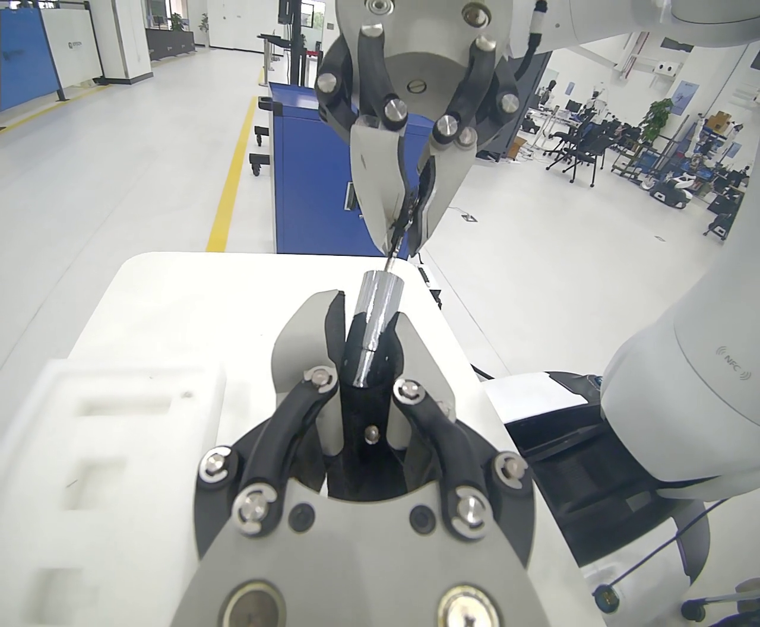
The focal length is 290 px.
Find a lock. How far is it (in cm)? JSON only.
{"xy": [370, 338], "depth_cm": 10.9}
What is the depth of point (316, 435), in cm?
9.0
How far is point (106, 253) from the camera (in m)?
1.43
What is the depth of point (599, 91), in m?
5.67
